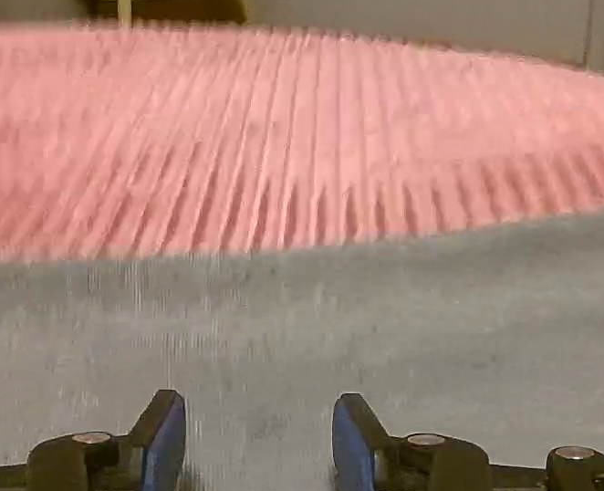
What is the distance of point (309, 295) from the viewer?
221 millimetres

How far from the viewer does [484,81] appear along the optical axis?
377 mm

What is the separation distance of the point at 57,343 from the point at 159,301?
0.035 meters

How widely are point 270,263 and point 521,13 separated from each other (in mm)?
1659

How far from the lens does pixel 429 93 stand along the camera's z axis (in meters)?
0.364

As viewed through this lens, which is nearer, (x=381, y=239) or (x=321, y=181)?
(x=381, y=239)

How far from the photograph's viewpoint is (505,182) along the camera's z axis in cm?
28.7

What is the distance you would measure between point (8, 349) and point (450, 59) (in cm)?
31.4

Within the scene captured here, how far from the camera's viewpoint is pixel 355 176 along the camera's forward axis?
29.5cm

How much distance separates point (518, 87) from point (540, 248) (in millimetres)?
166

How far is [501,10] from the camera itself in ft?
5.479

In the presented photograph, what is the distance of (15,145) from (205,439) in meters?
0.230

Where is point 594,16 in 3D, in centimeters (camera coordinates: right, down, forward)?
(75.9, -58.5, 157.1)

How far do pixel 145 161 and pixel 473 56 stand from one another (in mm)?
223

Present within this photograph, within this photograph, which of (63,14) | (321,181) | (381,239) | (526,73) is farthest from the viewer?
(63,14)

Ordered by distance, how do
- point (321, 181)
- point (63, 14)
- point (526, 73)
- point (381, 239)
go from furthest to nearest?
point (63, 14), point (526, 73), point (321, 181), point (381, 239)

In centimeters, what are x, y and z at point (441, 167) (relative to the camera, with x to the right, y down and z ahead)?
(6.2, -3.5, 29.9)

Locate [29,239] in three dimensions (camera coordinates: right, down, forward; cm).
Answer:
(-10.9, -0.3, 25.8)

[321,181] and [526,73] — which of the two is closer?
[321,181]

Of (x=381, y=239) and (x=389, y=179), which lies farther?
(x=389, y=179)

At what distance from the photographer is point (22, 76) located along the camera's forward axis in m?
0.408

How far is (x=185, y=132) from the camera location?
33.1 cm

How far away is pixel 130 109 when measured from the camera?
357 mm
